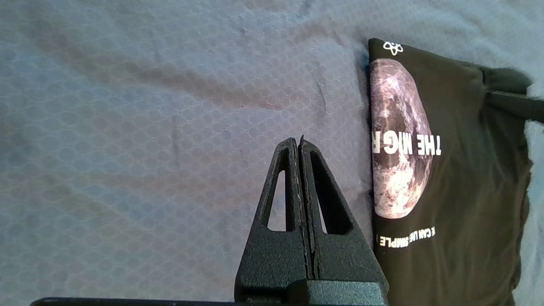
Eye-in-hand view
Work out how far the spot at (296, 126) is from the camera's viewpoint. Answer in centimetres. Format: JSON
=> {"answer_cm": 20.9}
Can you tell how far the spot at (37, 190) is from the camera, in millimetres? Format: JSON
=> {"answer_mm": 132}
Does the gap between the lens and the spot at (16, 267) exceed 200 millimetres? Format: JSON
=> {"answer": false}
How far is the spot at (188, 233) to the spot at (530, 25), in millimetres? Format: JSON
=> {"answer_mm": 524}
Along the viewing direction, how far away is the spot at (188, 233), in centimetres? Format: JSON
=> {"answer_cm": 17.0}
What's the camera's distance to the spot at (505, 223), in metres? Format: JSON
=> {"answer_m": 0.344}
